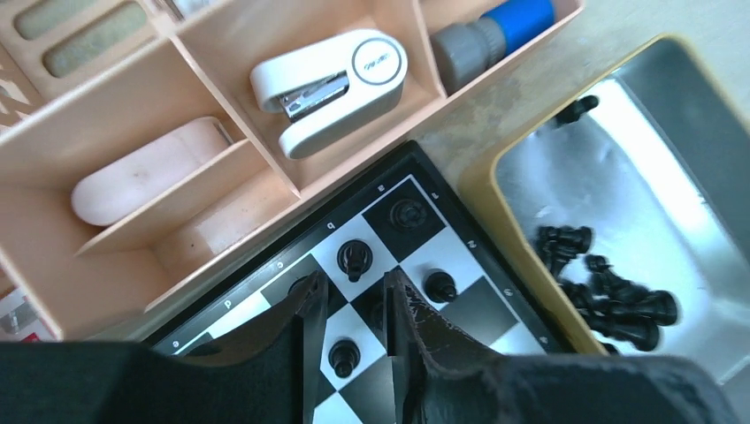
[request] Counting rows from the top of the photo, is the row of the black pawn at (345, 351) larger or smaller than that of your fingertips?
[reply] larger
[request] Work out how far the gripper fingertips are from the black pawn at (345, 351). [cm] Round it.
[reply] 6
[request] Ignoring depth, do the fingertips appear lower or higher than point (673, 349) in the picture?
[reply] higher
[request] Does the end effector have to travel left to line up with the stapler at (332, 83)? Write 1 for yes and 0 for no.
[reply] 1
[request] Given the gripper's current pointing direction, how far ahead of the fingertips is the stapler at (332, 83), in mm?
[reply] 68
